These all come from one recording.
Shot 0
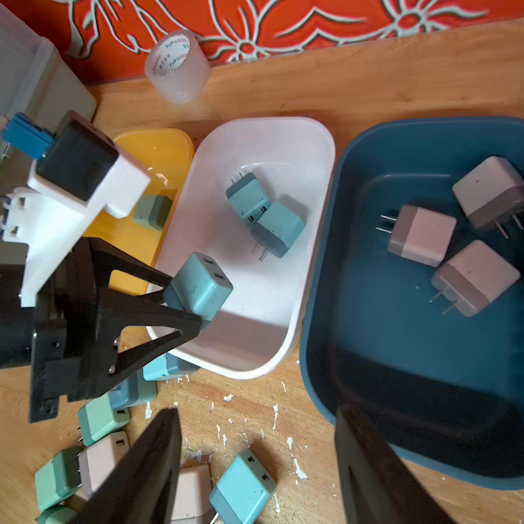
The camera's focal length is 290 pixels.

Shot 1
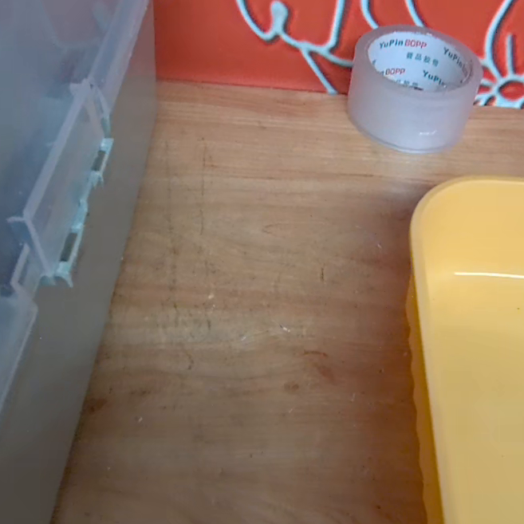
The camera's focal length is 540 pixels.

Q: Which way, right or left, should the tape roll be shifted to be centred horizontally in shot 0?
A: right
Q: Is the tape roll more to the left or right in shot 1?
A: right
